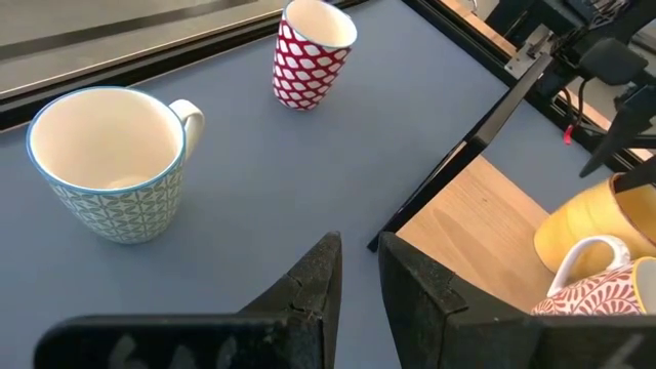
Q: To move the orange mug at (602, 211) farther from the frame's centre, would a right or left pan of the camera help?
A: Left.
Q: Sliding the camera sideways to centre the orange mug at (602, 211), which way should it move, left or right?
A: Right.
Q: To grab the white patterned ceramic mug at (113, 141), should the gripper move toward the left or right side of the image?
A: Left.
